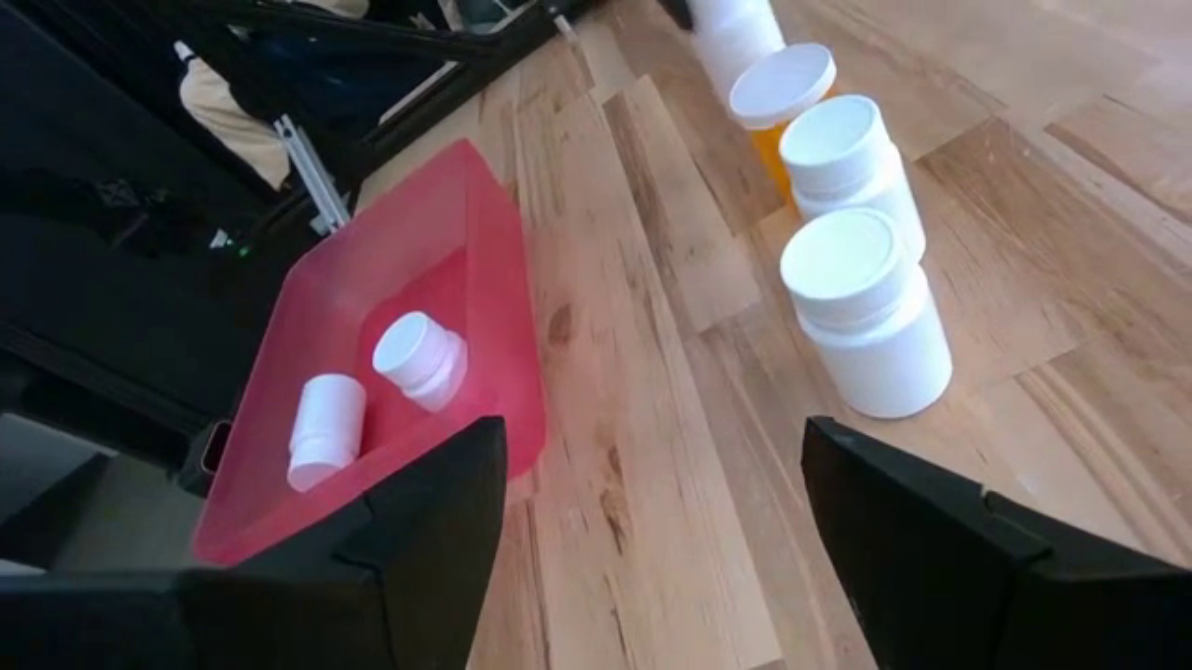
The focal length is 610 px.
Toward the pill bottle located at (788,80), the small white bottle located at (853,280) must move in the image in this vertical direction: up.
the depth move for the pill bottle located at (788,80) to reach the small white bottle located at (853,280), relative to the camera, is closer
